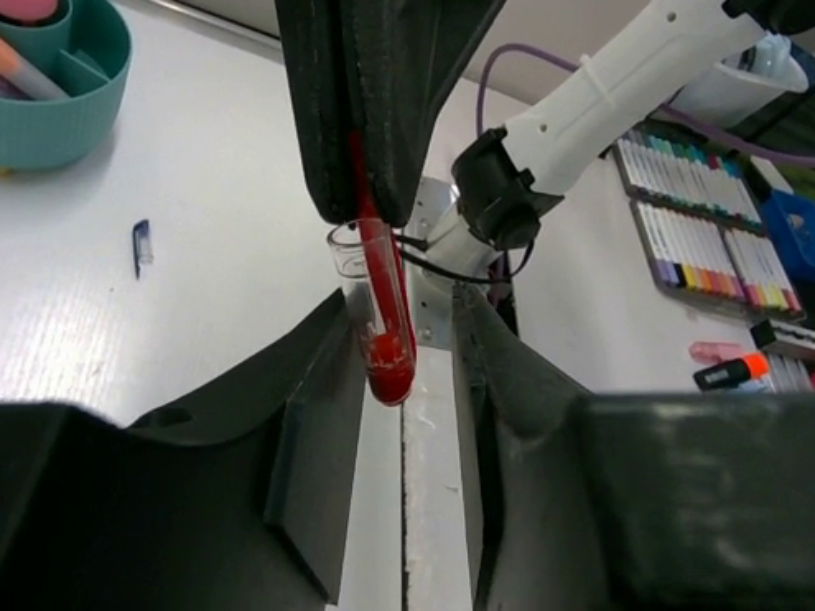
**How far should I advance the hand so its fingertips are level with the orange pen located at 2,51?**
0.264 metres

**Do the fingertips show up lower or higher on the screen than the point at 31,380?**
higher

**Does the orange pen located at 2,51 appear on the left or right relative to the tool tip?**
left

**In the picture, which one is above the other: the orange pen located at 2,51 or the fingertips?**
the orange pen located at 2,51

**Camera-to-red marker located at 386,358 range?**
0.122 metres

